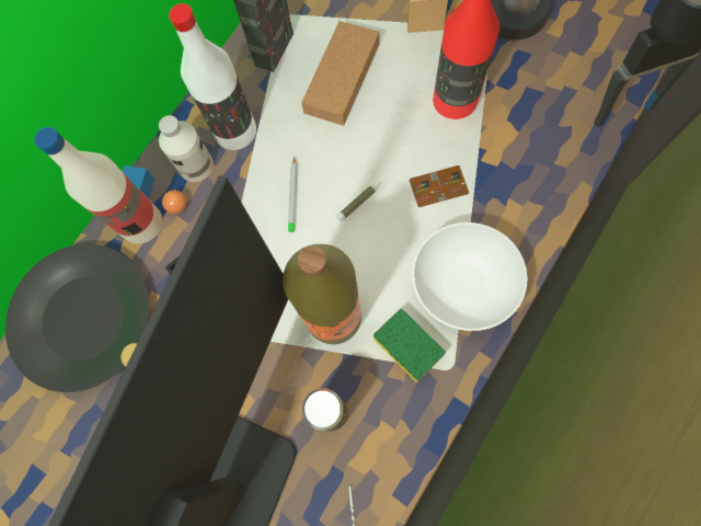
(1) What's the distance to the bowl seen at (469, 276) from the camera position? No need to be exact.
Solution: 924 mm from the camera.
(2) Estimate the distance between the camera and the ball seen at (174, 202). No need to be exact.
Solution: Roughly 949 mm from the viewpoint.
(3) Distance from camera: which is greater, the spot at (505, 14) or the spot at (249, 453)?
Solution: The farther one is the spot at (505, 14).
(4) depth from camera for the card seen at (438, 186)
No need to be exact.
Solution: Estimated at 973 mm.
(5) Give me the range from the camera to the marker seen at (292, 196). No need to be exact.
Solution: Maybe 969 mm.
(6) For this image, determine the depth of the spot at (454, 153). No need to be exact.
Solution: Roughly 989 mm from the viewpoint.
